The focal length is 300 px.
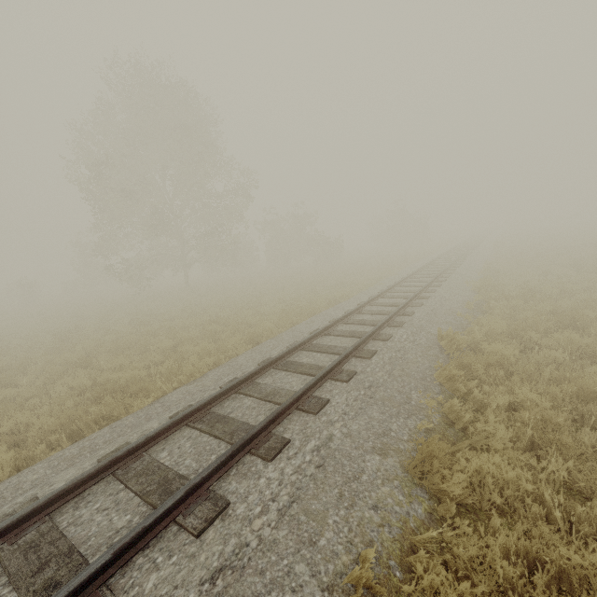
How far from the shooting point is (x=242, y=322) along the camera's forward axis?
13156mm

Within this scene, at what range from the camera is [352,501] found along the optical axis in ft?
11.8

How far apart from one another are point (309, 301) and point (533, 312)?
932 cm

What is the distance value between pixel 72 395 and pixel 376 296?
35.8 ft

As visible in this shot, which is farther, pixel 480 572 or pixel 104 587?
pixel 480 572

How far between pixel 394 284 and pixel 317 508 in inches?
492

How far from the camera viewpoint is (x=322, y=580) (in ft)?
9.28

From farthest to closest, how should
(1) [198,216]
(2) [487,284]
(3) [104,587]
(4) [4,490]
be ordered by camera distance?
(1) [198,216] → (2) [487,284] → (4) [4,490] → (3) [104,587]

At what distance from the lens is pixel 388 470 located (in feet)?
13.3

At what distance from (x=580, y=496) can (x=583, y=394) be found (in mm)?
2441

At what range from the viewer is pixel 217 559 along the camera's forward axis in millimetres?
3008

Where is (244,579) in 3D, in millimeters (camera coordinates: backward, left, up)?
(-2891, 519, -2724)

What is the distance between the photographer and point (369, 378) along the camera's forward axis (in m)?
6.26

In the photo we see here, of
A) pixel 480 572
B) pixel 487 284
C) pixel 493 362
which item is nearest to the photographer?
pixel 480 572

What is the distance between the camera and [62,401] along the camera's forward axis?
24.5 ft

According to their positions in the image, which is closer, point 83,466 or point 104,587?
point 104,587

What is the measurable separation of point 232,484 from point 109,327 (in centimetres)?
1396

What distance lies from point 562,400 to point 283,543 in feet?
17.6

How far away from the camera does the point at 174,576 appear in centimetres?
285

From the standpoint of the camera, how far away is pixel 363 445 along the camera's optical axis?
4484 millimetres

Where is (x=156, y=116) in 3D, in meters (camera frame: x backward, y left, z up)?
(-21.06, 10.04, 12.87)

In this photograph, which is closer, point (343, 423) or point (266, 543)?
point (266, 543)
